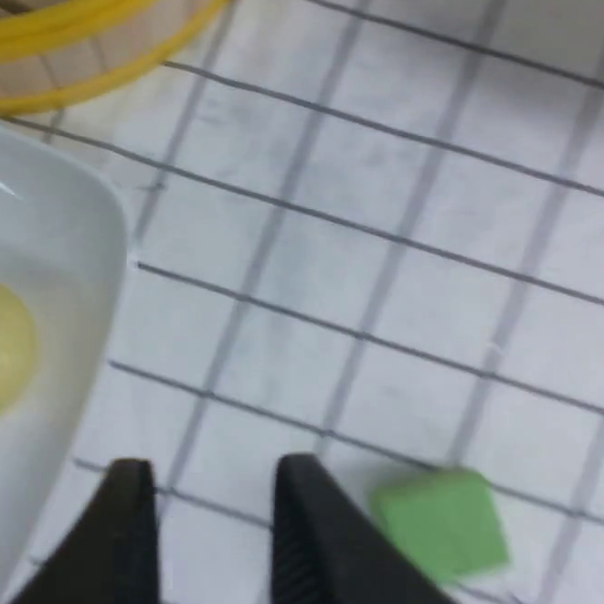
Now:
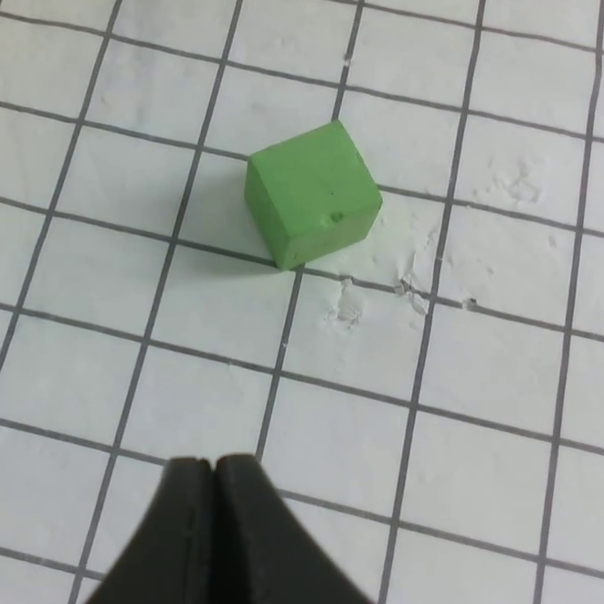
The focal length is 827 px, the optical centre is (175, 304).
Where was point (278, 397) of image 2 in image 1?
out of view
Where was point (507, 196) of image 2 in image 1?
out of view
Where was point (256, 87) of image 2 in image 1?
[394, 370]
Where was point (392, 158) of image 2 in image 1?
[524, 456]
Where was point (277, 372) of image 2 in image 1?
out of view
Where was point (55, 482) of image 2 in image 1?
out of view
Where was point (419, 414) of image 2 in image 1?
out of view
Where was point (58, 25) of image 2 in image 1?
[186, 275]
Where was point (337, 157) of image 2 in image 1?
[478, 523]
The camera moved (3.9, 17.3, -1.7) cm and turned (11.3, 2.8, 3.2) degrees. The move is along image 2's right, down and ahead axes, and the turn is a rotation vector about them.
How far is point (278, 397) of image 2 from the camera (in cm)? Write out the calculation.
Same point in image 1: out of view, so can't triangulate
Depth by eye: about 29.5 cm
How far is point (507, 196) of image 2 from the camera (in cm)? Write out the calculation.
Same point in image 1: out of view, so can't triangulate
Depth by eye: about 31.9 cm
